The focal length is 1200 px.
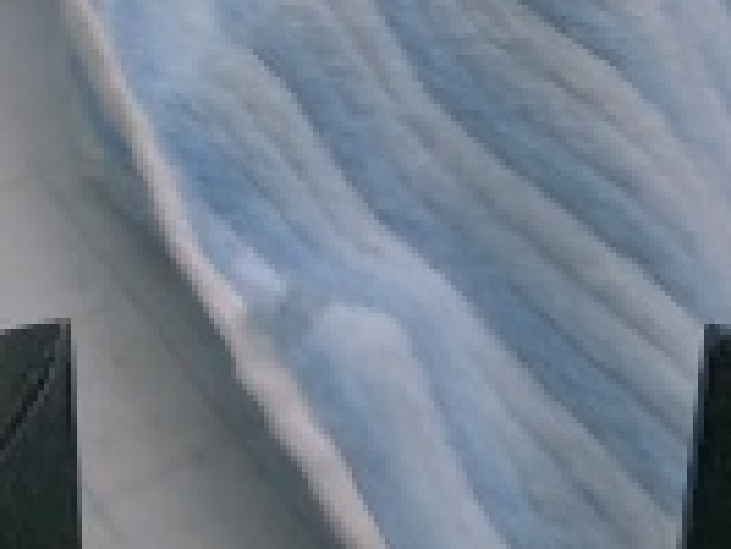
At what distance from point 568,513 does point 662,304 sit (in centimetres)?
3.6

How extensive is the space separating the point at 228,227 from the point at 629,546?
64 mm

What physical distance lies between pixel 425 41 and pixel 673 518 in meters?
0.077

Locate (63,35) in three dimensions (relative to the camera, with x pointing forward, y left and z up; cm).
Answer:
(18.3, 4.7, 3.7)

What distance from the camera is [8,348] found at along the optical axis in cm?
9.4

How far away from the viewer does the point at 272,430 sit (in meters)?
0.142

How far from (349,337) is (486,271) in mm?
33

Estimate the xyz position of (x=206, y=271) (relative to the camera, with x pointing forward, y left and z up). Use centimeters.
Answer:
(14.4, 2.0, 0.0)

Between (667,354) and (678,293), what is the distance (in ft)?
0.036

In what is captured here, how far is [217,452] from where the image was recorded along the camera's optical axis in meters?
0.142

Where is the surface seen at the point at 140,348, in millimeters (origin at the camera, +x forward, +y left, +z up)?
(149, 29, -9)

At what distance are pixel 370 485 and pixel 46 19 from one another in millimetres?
93

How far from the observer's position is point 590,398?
0.501 ft

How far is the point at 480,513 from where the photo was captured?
0.464ft

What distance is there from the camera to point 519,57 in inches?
6.96

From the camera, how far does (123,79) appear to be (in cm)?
16.4

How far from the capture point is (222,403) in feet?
0.474

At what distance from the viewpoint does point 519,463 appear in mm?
143
